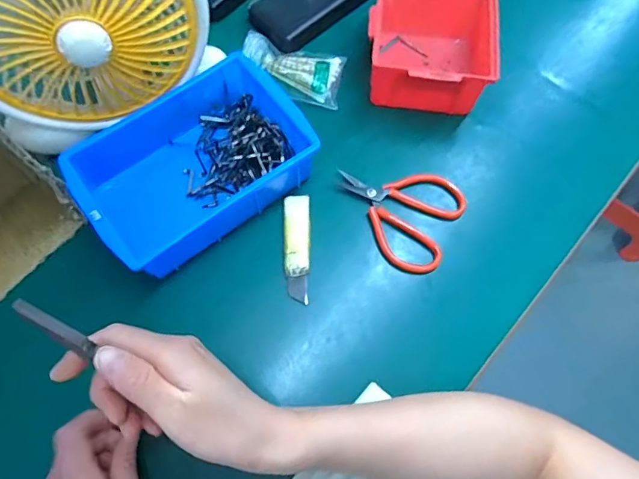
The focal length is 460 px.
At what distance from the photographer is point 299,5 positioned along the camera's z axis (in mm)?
520

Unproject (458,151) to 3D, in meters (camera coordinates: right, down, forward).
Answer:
(0.149, -0.095, 0.493)

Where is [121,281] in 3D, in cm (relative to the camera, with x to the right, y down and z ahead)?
(-18.7, 3.9, 43.1)

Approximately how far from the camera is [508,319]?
0.420 m

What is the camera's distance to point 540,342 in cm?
145.1

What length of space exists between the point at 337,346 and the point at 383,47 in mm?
345

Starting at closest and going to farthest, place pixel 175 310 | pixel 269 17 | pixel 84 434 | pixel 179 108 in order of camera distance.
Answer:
pixel 84 434
pixel 175 310
pixel 179 108
pixel 269 17

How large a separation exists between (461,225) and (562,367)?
1.246 metres

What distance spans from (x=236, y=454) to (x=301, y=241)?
21.3cm

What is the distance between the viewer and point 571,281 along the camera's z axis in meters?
1.362

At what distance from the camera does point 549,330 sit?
143.0 cm

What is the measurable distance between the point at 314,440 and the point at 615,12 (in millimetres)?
623

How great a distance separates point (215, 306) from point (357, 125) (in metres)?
0.239

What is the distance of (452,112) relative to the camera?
1.610 feet

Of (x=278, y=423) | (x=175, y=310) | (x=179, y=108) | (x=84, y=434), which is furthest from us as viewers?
(x=179, y=108)

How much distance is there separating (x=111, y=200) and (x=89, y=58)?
12.8cm

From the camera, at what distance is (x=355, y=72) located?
50.7cm

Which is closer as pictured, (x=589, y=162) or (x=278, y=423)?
(x=278, y=423)

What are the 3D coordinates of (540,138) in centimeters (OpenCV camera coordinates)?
(24.0, -11.0, 49.8)

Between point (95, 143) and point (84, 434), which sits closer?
point (84, 434)

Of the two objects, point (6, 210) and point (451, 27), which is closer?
point (6, 210)

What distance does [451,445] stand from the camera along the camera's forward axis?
0.324 metres

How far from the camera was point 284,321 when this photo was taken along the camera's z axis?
41.5 centimetres
